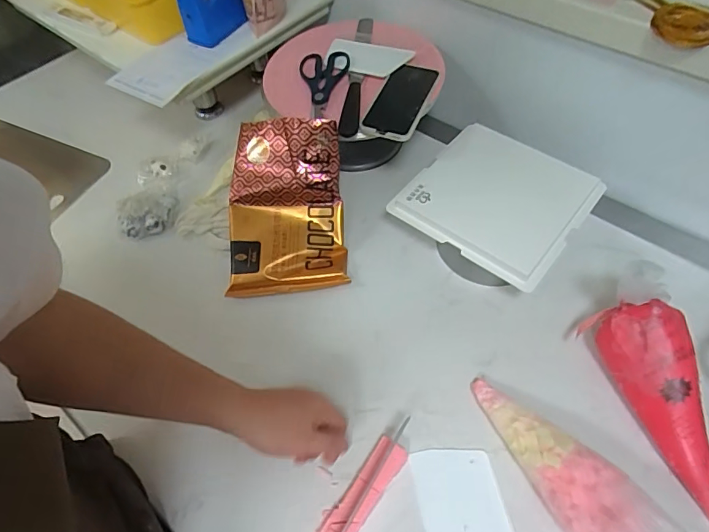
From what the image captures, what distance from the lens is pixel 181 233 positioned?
2.473 ft

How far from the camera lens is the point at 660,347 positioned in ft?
1.717

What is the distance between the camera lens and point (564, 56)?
2.173 feet

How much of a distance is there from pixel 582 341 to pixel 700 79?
35.3 centimetres

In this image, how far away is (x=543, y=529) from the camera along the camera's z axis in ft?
1.627

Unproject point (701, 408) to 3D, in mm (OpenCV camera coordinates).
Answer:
(383, 157, 505)

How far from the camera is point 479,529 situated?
50.6 centimetres

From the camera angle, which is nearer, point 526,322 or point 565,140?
point 526,322

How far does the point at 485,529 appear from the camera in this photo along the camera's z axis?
19.86 inches

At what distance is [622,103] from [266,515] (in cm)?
72.6

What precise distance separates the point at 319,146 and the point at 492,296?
1.100 feet

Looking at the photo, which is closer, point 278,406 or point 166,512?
point 278,406

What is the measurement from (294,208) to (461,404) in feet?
1.219

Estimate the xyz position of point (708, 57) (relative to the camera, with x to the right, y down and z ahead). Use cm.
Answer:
(41.6, -24.5, 53.7)

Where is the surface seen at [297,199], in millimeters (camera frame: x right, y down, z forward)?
(-87, -102, 704)

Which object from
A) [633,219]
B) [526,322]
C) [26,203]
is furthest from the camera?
[633,219]

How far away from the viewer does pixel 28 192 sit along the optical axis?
0.319 m

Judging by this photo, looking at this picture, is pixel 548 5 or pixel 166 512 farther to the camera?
pixel 548 5

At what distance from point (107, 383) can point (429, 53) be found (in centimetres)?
73.0

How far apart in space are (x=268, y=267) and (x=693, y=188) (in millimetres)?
656

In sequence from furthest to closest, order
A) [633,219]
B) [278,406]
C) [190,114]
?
1. [190,114]
2. [633,219]
3. [278,406]

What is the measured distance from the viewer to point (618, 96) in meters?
0.654

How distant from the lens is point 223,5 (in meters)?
0.798
